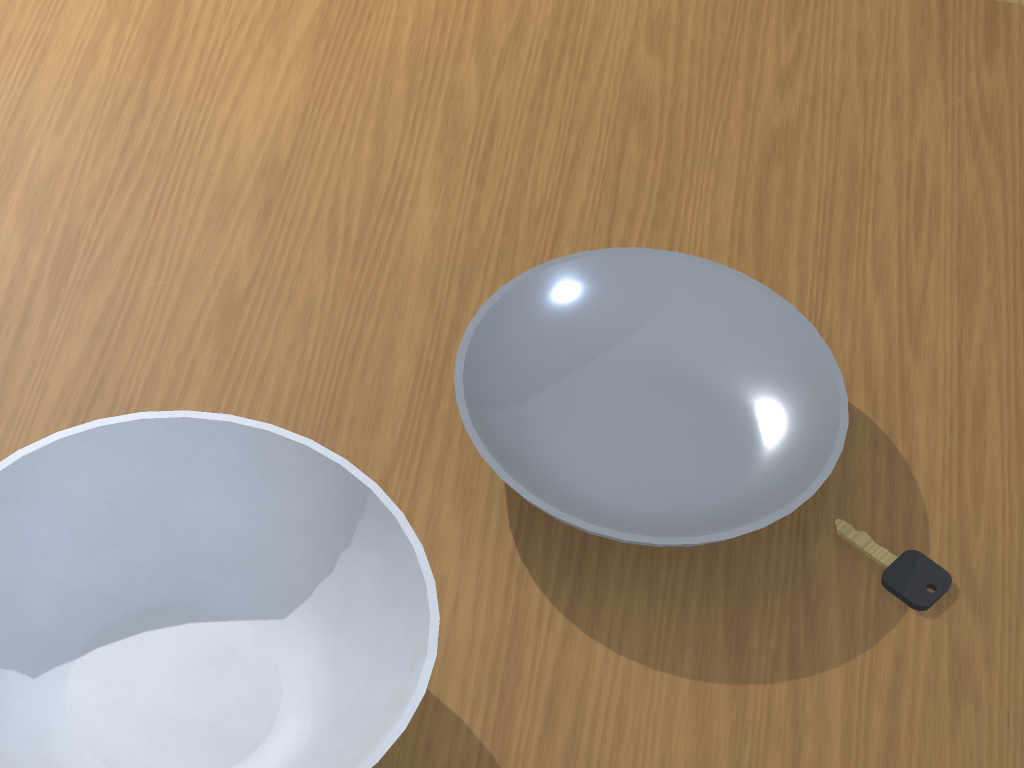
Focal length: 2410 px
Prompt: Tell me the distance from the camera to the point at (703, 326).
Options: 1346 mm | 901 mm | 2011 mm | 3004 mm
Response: 901 mm

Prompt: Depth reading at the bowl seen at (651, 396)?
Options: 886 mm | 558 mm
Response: 886 mm

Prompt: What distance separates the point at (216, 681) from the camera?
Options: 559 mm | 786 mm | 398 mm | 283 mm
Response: 786 mm

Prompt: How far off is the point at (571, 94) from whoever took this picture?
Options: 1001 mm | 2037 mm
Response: 1001 mm

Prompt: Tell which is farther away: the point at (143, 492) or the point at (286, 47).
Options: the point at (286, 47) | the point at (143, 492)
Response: the point at (286, 47)

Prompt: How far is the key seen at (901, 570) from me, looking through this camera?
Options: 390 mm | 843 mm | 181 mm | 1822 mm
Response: 843 mm

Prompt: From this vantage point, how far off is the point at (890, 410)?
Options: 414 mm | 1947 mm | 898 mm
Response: 898 mm

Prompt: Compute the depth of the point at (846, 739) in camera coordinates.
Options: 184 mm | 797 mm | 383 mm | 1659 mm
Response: 797 mm

